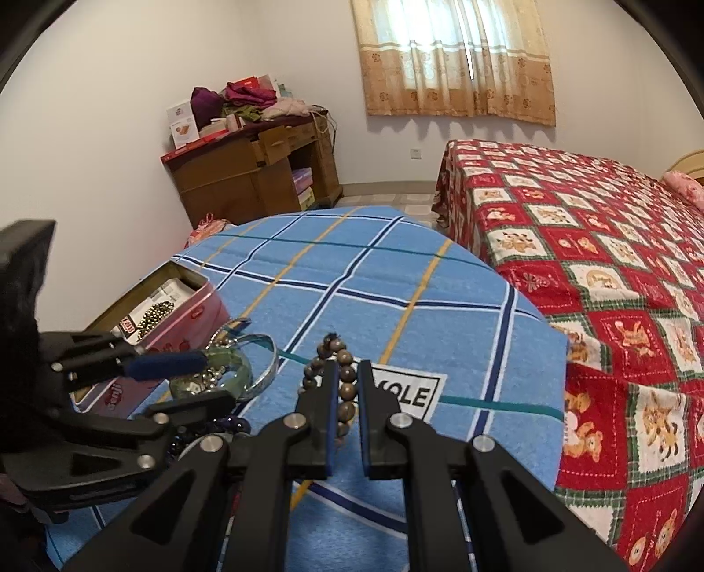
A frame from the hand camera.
Depth of the spot at pixel column 198, row 121 from the viewer (centimeters)? Round it. Leave out the unit. 103
Q: distance between the spot at pixel column 342, row 314 and the spot at pixel column 198, row 121 (centimeters)? Round it. Leave out the unit. 146
Who's farther from the camera here, the spot at pixel column 284, row 267 or the spot at pixel column 323, row 155? spot at pixel column 323, row 155
Checking: how far is the spot at pixel column 321, row 113 from my camera right now (centimeters)? Round it. Leave out the unit. 167
Which lies at a shorter distance from the camera: the spot at pixel column 208, row 97 or the spot at pixel column 297, row 161? spot at pixel column 208, row 97
